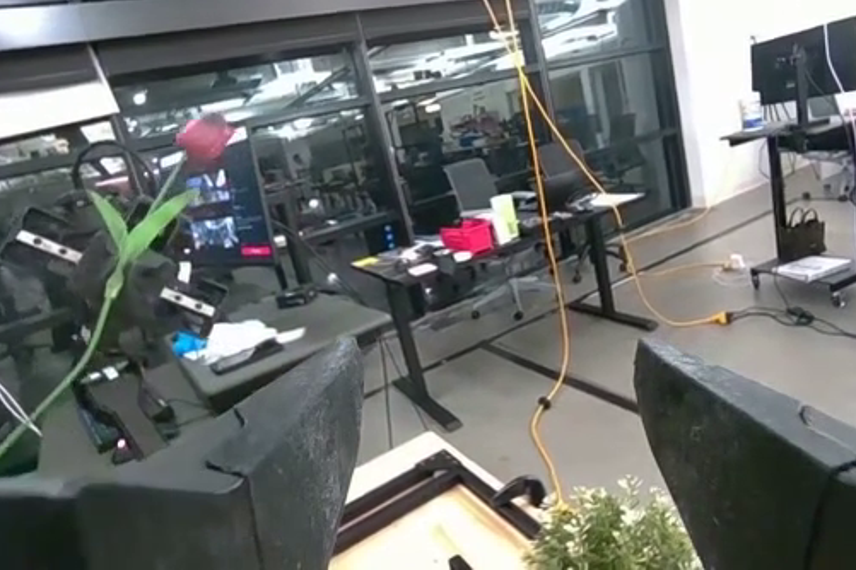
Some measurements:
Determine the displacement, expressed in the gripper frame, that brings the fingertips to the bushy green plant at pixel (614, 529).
0.115 metres right, then 0.300 metres down, then 0.242 metres forward
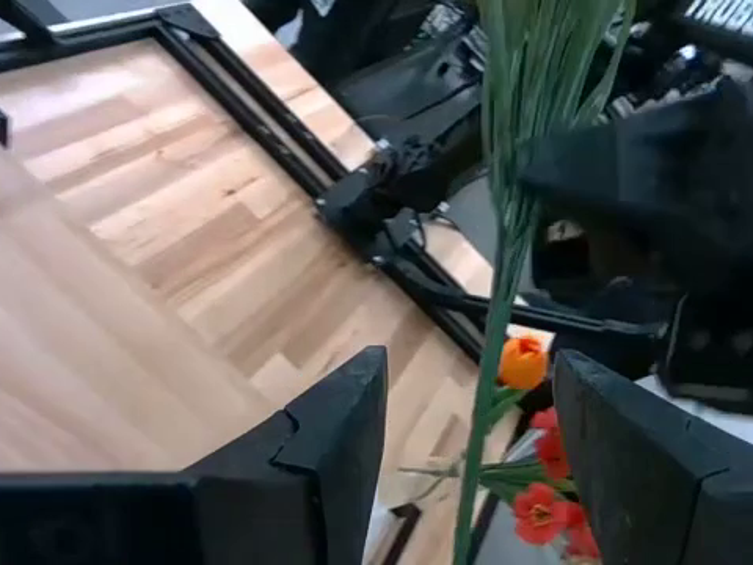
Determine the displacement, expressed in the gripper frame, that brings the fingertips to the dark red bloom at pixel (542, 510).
0.060 metres right, then 0.191 metres down, then 0.160 metres forward
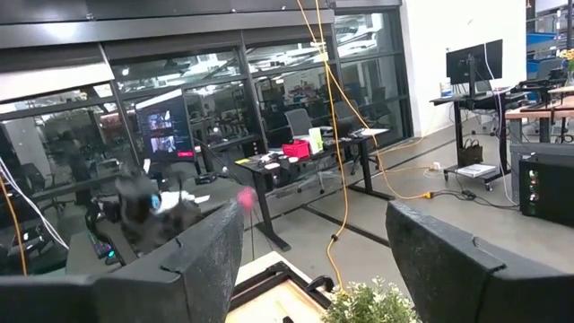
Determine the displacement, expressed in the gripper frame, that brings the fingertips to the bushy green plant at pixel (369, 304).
0.107 metres right, then 0.304 metres down, then 0.241 metres forward
